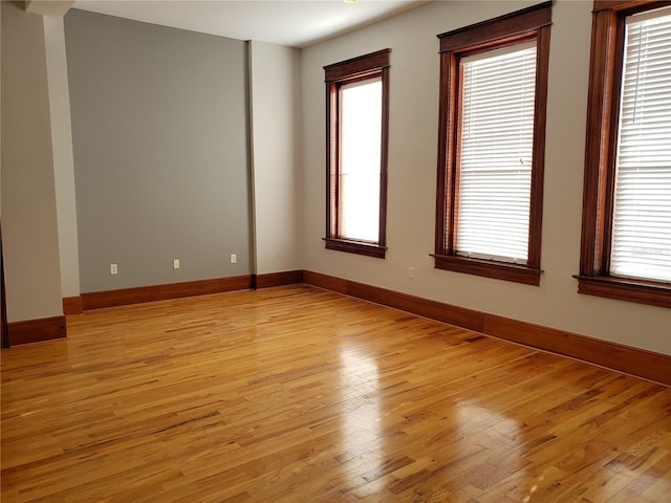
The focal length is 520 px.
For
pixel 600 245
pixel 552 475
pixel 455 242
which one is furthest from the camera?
pixel 455 242

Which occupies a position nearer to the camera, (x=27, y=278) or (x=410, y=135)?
(x=27, y=278)

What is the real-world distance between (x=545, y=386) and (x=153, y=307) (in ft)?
12.9

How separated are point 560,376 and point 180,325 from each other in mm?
3244

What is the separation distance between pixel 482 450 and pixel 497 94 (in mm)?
2975

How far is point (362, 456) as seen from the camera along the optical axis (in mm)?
2473

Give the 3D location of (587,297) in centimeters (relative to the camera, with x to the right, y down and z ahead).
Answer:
(182, 33, 373)

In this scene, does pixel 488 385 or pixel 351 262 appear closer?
pixel 488 385

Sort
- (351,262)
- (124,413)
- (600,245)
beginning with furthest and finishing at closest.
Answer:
(351,262) > (600,245) > (124,413)

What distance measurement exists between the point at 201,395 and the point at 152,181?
3157 millimetres

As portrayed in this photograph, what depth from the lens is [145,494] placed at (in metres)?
2.17

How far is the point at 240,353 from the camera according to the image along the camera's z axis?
3994 millimetres

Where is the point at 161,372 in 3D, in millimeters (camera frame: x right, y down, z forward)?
(-1211, 845, 3596)

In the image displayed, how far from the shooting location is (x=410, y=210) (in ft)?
16.8

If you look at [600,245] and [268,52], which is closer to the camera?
[600,245]

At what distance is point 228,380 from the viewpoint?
3.45 m

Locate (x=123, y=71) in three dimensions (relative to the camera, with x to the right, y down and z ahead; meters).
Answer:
(-2.20, -1.86, 5.33)

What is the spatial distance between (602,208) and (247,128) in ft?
13.5

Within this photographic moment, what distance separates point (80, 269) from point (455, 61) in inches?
164

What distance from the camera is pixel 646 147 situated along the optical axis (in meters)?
3.42

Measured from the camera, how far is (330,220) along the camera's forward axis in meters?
6.26

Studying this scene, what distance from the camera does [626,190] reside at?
355 centimetres

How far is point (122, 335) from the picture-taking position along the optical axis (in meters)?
4.45
